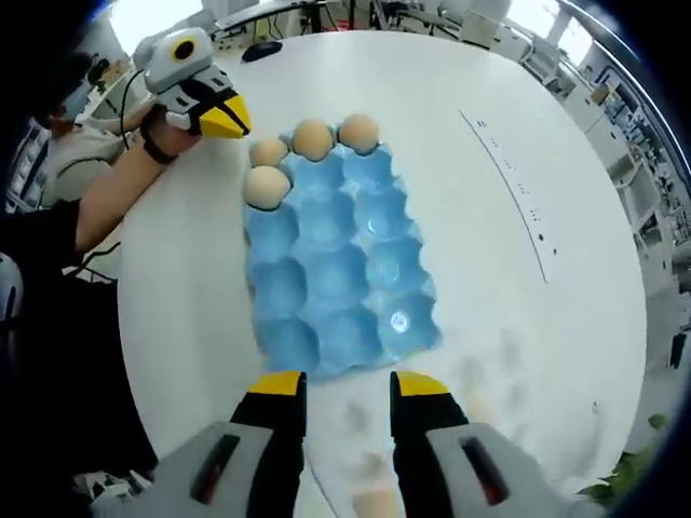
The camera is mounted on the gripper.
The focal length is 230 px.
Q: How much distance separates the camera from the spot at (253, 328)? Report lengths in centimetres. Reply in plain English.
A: 19.5 centimeters.
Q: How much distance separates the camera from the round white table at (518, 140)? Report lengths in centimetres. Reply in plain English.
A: 27.1 centimeters.
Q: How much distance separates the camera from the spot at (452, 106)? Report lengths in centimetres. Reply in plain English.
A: 28.1 centimeters.
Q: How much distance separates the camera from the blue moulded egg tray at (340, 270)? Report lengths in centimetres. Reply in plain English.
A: 18.6 centimeters.
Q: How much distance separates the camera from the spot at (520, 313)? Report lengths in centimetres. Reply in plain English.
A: 20.1 centimeters.
